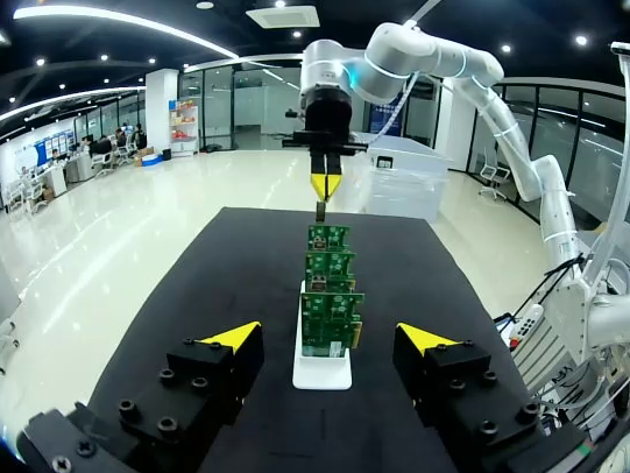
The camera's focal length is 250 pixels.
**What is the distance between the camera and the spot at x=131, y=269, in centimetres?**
161.5

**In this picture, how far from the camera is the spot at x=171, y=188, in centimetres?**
328.1

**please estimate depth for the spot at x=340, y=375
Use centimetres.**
29.7

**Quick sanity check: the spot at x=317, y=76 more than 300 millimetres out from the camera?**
yes

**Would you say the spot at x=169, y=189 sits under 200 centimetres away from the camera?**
no

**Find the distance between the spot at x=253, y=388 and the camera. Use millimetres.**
274

